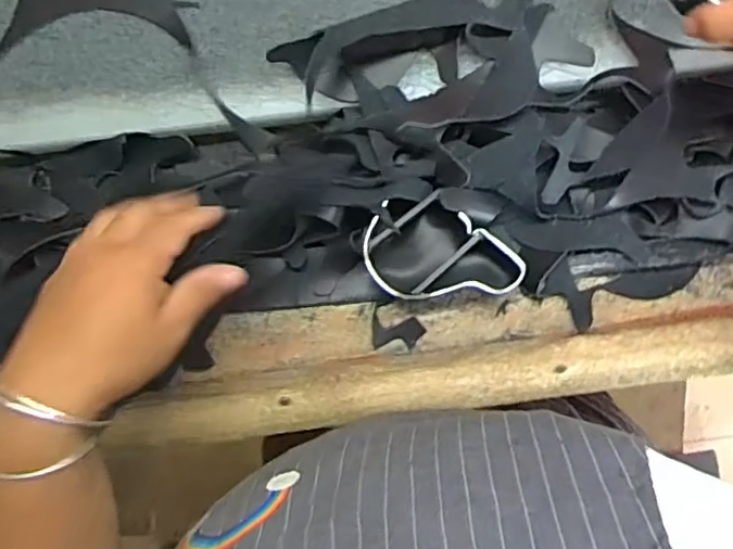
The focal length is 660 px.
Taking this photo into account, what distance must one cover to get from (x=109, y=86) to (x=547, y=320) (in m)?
0.374

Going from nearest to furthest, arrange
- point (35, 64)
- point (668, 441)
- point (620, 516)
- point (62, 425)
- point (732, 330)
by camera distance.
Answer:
point (620, 516) → point (62, 425) → point (732, 330) → point (35, 64) → point (668, 441)

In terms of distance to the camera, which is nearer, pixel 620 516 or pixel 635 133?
pixel 620 516

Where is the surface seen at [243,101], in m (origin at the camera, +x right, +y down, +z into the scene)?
(-0.090, -0.127, 0.492)

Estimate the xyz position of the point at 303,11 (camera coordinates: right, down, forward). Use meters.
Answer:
(-0.047, -0.197, 0.498)

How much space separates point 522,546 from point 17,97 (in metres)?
0.470

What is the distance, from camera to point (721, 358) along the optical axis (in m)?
0.456

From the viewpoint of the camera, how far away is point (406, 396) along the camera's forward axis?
1.562 ft

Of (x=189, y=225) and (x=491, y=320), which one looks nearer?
(x=189, y=225)

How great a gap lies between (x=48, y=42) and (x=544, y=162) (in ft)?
1.243

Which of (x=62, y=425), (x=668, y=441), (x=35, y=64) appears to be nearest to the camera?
(x=62, y=425)

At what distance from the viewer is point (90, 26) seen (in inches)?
19.74

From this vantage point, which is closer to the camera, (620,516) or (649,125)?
(620,516)

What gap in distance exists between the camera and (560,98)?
48.8 cm

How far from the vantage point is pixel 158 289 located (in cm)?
36.5

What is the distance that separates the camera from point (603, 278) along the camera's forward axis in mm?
496

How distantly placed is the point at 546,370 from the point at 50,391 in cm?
31.5

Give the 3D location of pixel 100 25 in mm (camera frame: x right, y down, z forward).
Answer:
(-195, -184, 500)

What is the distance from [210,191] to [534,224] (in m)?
0.250

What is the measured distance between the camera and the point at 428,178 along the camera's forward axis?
0.485 meters

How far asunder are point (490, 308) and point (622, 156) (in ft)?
0.492

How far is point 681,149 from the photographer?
469 millimetres

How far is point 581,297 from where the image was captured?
0.497 m
